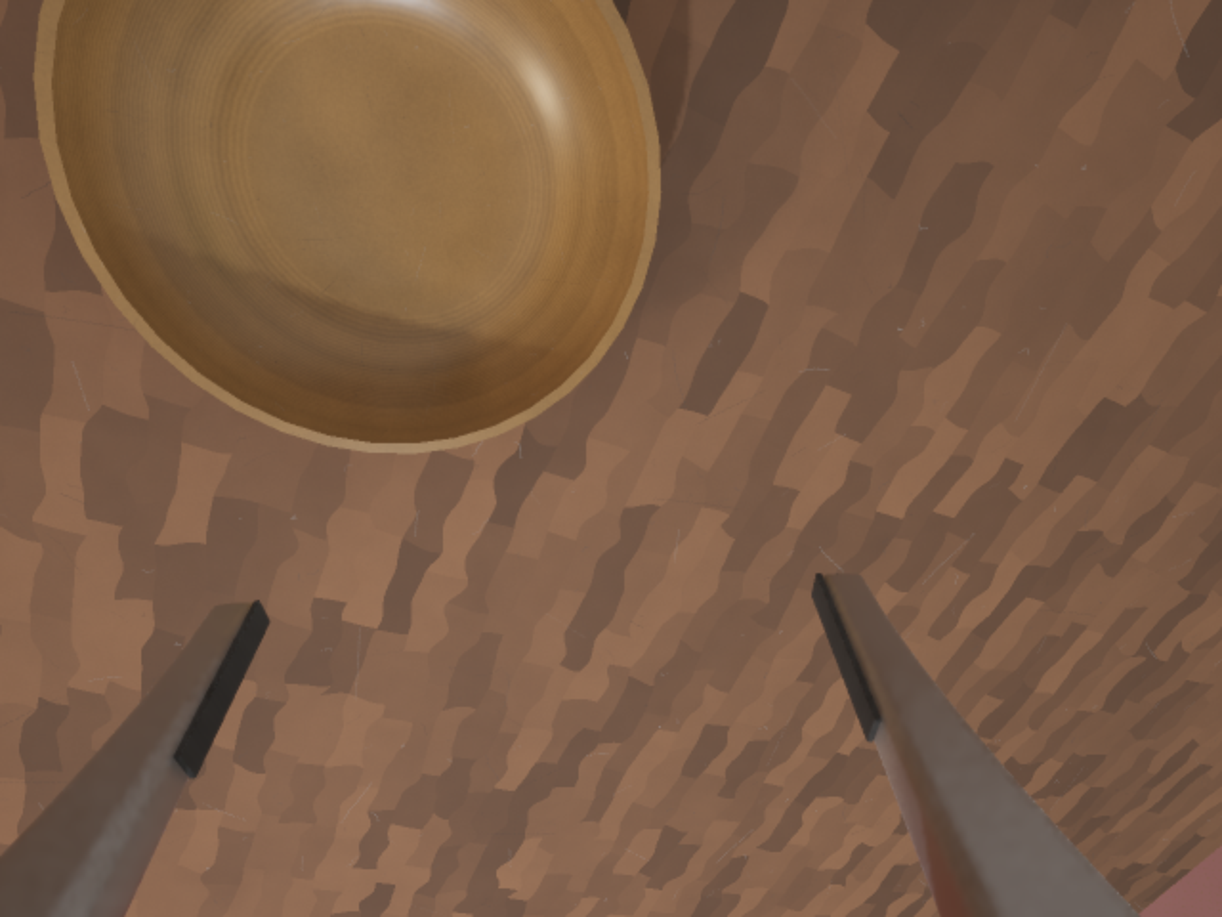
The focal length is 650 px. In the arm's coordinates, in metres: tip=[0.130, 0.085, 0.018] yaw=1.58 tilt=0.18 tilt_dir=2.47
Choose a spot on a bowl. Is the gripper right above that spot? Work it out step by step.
Bowl: at (358, 199)
Going straight down, the gripper lands at: (523, 387)
Gap right in the image ≈ -0.038 m
Gap up in the image ≈ 0.048 m
Image right, in the arm's axes = (cos(yaw), sin(yaw)) = (cos(1.58), sin(1.58)) = (-0.009, 1.000)
Image up, in the arm's axes = (-sin(yaw), cos(yaw)) = (-1.000, -0.009)
Move = gap right × image right + gap up × image up = -0.038 × (-0.009, 1.000) + 0.048 × (-1.000, -0.009) = (-0.048, -0.038) m
Goal = tip + move = (0.130, 0.085) + (-0.048, -0.038) = (0.082, 0.047) m
Length of the move = √((-0.048)² + (-0.038)²) = 0.061 m
Lined up (within 0.02 m)? 0.061 ≥ 0.02, so no
